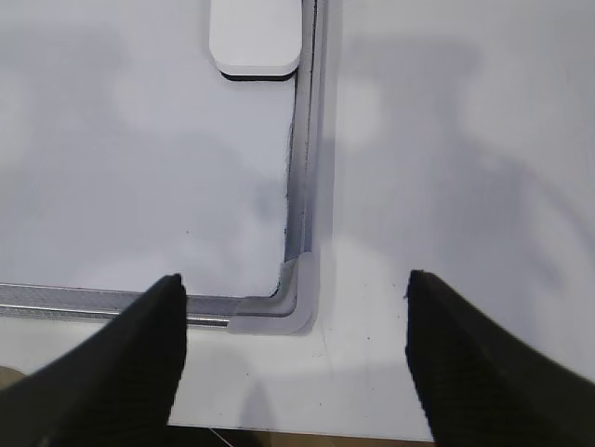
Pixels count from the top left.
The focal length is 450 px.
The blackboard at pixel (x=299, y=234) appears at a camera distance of 0.277 m.
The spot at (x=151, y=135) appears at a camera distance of 0.308 m.
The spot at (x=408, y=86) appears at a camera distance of 0.331 m.
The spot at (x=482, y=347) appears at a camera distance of 0.083 m.
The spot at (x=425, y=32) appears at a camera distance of 0.347 m.
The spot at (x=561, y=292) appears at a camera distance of 0.281 m.
